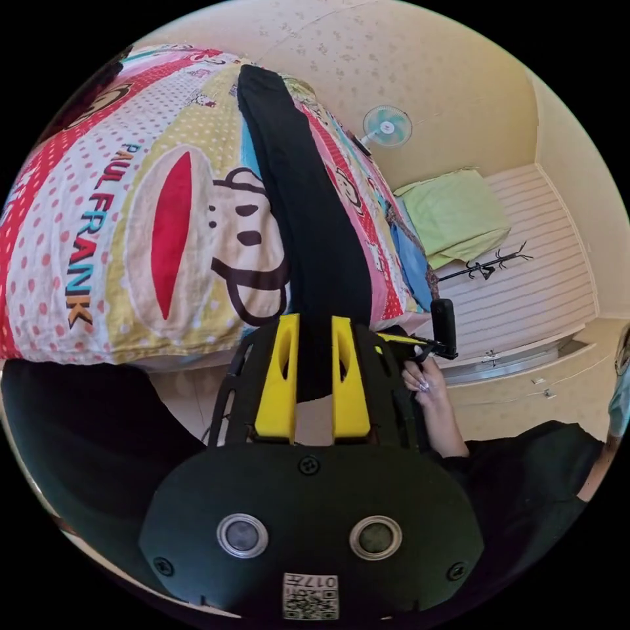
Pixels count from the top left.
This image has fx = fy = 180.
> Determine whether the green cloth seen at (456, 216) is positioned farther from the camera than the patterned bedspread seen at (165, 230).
yes
